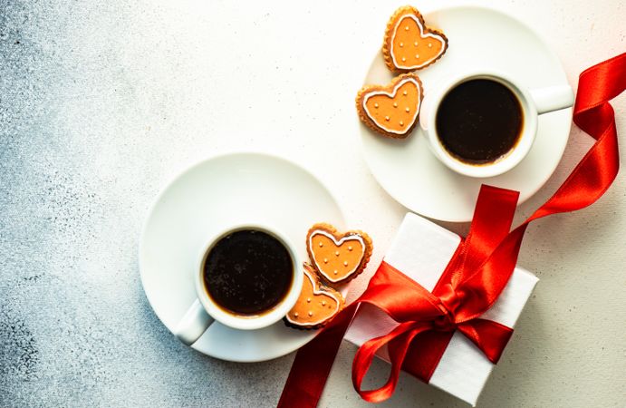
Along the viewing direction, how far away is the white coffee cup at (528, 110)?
About 51.5 centimeters.
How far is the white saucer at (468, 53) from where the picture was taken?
It's 53.4 centimeters away.
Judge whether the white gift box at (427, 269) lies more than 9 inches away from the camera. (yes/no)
Yes
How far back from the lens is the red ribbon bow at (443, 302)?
51.6 centimeters or so.
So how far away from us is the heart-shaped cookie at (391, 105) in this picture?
It's roughly 52.6 centimeters from the lens.
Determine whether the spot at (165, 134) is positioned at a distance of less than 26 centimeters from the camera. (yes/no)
No
